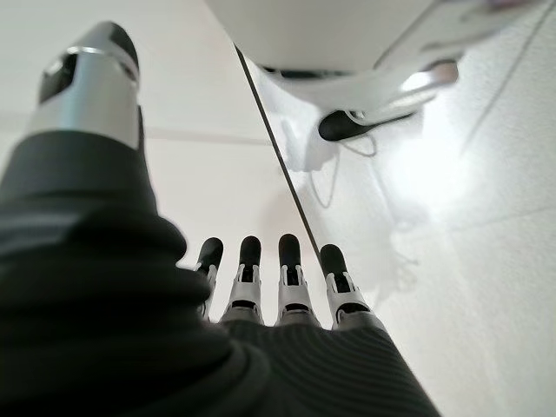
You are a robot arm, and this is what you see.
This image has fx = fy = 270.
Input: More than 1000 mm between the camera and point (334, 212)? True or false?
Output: false
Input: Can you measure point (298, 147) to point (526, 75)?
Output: 391 mm
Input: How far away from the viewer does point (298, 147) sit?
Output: 602 mm
